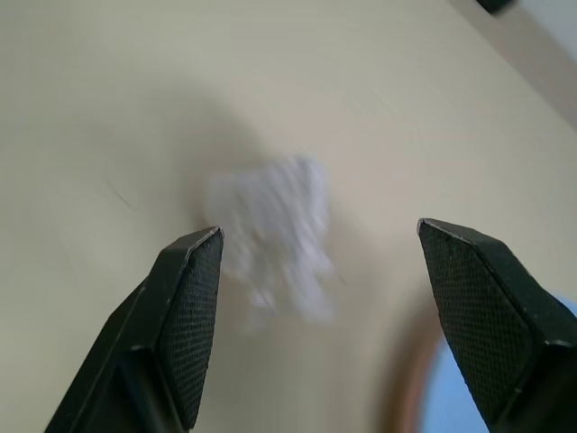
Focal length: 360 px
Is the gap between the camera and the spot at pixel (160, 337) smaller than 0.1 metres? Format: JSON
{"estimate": true}
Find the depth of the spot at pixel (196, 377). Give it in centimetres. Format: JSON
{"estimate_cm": 7}
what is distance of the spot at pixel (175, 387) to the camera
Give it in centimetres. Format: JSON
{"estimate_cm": 6}
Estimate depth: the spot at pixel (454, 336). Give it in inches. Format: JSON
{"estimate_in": 3}
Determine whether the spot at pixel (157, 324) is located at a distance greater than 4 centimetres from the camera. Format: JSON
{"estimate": true}
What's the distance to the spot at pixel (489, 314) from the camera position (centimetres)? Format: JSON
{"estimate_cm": 7}
